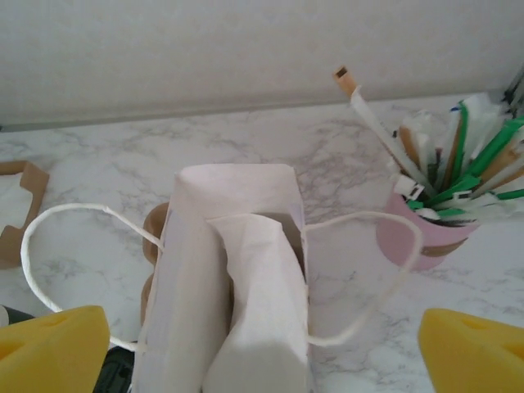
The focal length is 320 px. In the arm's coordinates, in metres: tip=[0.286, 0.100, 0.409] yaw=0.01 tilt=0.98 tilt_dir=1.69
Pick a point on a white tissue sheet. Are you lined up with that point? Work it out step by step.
White tissue sheet: pixel (260, 358)
Going straight down, the gripper lands at: (312, 378)
Gap right in the picture ≈ -0.042 m
Gap up in the picture ≈ 0.010 m
Picture right, in the arm's axes = (cos(yaw), sin(yaw)) = (cos(0.01), sin(0.01)) = (1.000, 0.010)
Picture up, in the arm's axes = (-sin(yaw), cos(yaw)) = (-0.010, 1.000)
Move = gap right × picture right + gap up × picture up = -0.042 × (1.000, 0.010) + 0.010 × (-0.010, 1.000) = (-0.042, 0.010) m
New position = tip + move = (0.286, 0.100) + (-0.042, 0.010) = (0.244, 0.110) m
Length of the move = √((-0.042)² + 0.010²) = 0.043 m
Lined up (within 0.02 m)? 0.043 ≥ 0.02, so no
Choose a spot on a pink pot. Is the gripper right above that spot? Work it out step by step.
Pink pot: pixel (443, 239)
Going straight down, the gripper lands at: (312, 378)
Gap right in the picture ≈ 0.161 m
Gap up in the picture ≈ 0.133 m
Picture right, in the arm's axes = (cos(yaw), sin(yaw)) = (cos(0.01), sin(0.01)) = (1.000, 0.010)
Picture up, in the arm's axes = (-sin(yaw), cos(yaw)) = (-0.010, 1.000)
Move = gap right × picture right + gap up × picture up = 0.161 × (1.000, 0.010) + 0.133 × (-0.010, 1.000) = (0.160, 0.135) m
New position = tip + move = (0.286, 0.100) + (0.160, 0.135) = (0.446, 0.235) m
Length of the move = √(0.160² + 0.135²) = 0.209 m
Lined up (within 0.02 m)? 0.209 ≥ 0.02, so no
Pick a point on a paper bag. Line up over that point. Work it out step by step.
Paper bag: pixel (239, 209)
Going straight down, the gripper lands at: (312, 378)
Gap right in the picture ≈ -0.058 m
Gap up in the picture ≈ 0.148 m
Picture right, in the arm's axes = (cos(yaw), sin(yaw)) = (cos(0.01), sin(0.01)) = (1.000, 0.010)
Picture up, in the arm's axes = (-sin(yaw), cos(yaw)) = (-0.010, 1.000)
Move = gap right × picture right + gap up × picture up = -0.058 × (1.000, 0.010) + 0.148 × (-0.010, 1.000) = (-0.059, 0.147) m
New position = tip + move = (0.286, 0.100) + (-0.059, 0.147) = (0.227, 0.247) m
Length of the move = √((-0.059)² + 0.147²) = 0.158 m
Lined up before the move (within 0.02 m)? 0.158 ≥ 0.02, so no
